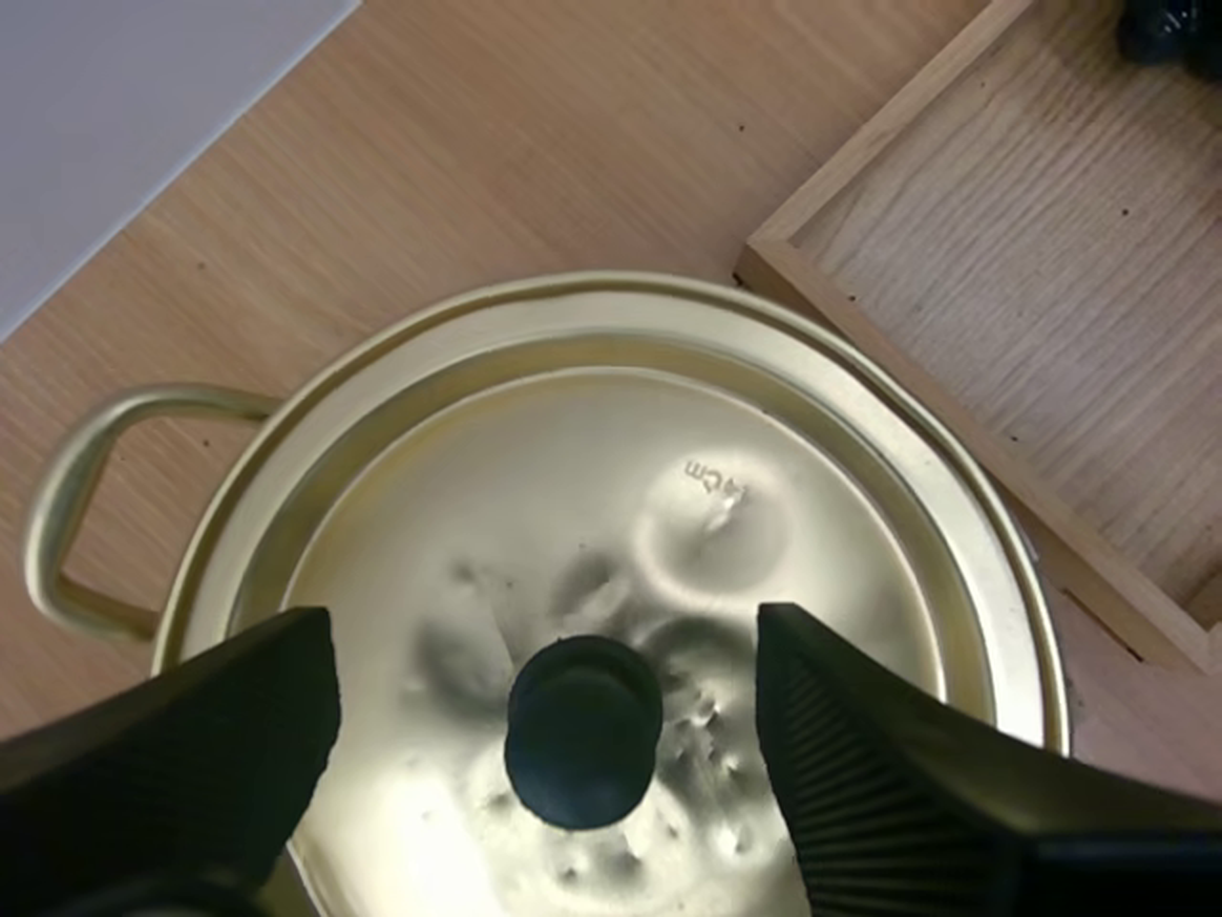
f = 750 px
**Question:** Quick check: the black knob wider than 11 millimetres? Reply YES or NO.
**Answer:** YES

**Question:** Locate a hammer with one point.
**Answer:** hammer not visible

